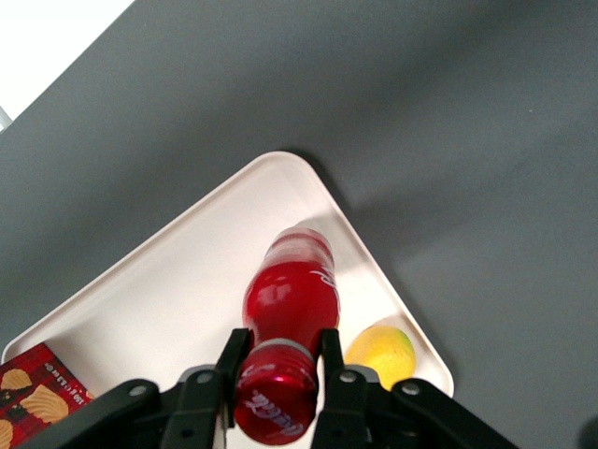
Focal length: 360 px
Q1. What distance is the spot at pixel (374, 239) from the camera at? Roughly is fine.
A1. 29cm

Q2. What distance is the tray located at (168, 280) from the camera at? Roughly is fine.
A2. 32cm

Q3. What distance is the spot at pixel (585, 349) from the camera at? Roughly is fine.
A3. 29cm

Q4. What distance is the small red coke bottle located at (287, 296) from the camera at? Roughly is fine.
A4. 16cm

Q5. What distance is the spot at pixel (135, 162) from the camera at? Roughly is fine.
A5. 31cm

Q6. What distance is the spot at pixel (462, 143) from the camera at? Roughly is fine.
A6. 27cm

